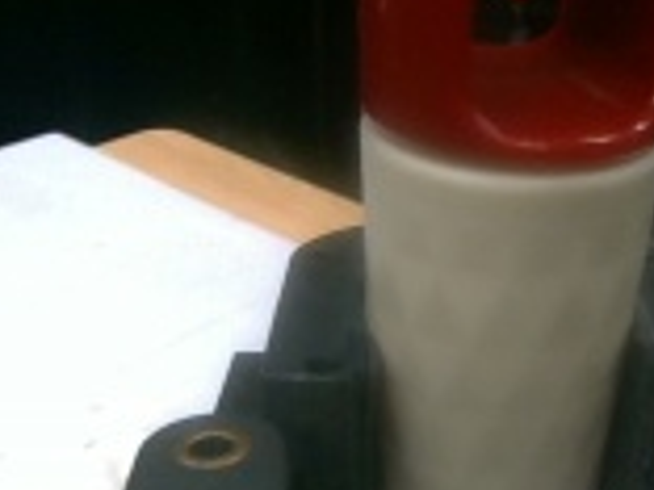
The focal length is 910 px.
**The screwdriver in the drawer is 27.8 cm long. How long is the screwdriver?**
27.8 cm

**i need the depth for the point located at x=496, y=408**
3.1 inches.

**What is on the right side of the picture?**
It is a pale, cylindrical object with a glossy red top.

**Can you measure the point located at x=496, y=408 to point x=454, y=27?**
1.3 inches.

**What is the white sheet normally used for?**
It looks like paper, which is normally used for writing or printing on.

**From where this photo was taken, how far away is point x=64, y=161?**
26.0 inches.

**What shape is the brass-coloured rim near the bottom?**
Round, seen as an oval

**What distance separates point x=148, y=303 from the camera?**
19.7 inches.

